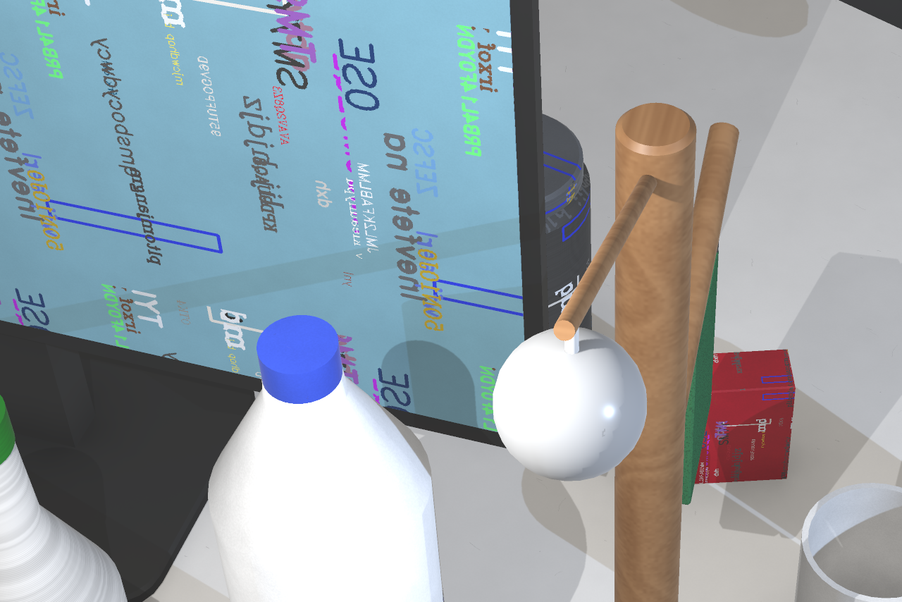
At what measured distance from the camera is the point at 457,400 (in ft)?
3.10

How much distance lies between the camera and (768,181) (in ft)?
4.07

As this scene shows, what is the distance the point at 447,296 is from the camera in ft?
2.94

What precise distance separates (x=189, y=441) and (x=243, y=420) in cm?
34.3

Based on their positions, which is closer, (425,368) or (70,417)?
(425,368)

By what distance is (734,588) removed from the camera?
1022 mm

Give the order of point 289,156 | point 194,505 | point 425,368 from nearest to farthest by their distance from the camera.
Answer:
point 289,156 < point 425,368 < point 194,505

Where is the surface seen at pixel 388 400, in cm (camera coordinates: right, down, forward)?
(-3.0, 4.8, 96.4)

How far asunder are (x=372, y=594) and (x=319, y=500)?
1.98 inches

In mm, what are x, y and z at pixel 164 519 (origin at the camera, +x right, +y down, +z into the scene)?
(-152, 116, 1062)

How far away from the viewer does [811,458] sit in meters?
1.08

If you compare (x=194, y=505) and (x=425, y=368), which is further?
(x=194, y=505)

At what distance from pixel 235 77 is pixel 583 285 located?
14.66 inches

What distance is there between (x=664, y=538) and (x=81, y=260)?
37.0cm

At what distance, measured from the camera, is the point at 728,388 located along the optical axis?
1.02 m

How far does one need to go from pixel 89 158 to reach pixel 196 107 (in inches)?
2.93

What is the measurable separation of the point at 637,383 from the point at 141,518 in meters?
0.60

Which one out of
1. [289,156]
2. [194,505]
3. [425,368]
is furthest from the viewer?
[194,505]

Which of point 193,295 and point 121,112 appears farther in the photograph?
point 193,295

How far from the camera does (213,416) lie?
43.81 inches

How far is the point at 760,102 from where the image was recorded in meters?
1.29

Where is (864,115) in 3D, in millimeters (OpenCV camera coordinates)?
(265, -119, 1280)

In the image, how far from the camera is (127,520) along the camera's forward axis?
41.87 inches
